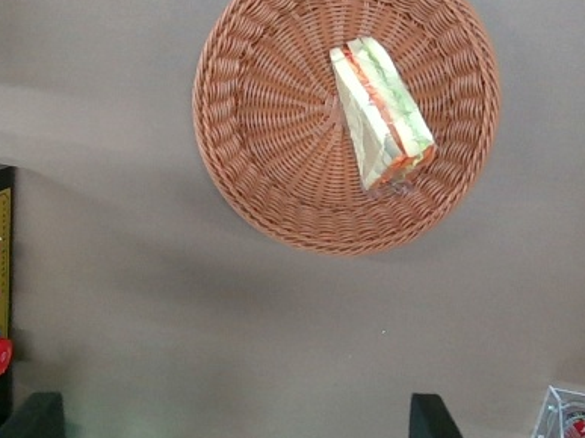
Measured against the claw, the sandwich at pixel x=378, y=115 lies right.
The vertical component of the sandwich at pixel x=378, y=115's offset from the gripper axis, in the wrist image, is 0.080 m up.
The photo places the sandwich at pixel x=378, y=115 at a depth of 0.517 m.
